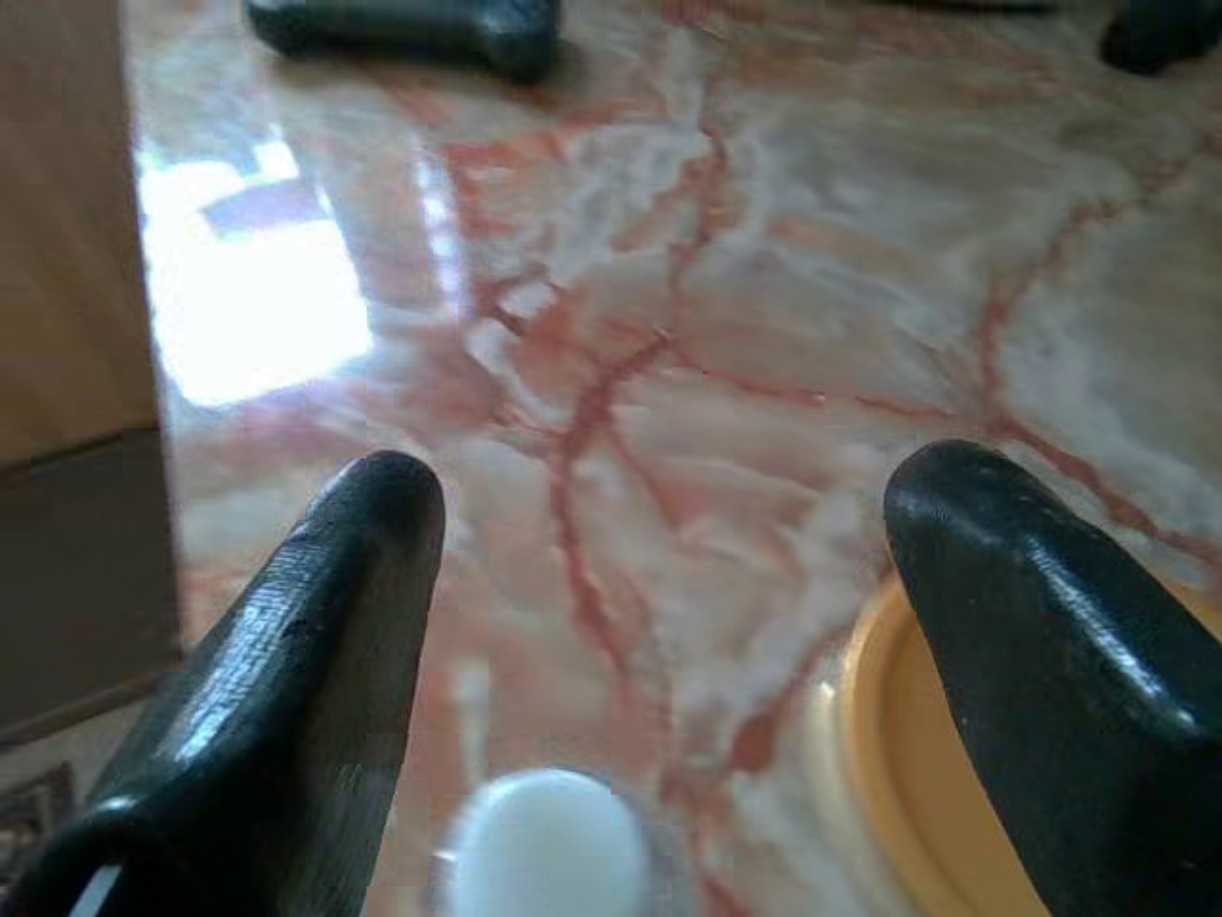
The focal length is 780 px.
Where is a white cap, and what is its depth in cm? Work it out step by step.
Location: (545, 845)
Edges: (451, 843), (648, 843)
Size in pixels = 648 - 451 = 197 px
Real size ≈ 2.8 cm
Depth = focal length * real size / size in pixels = 780 * 2.8 / 197 = 11.1 cm
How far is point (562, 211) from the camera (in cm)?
42.0
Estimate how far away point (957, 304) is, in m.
0.381
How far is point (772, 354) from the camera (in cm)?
35.7
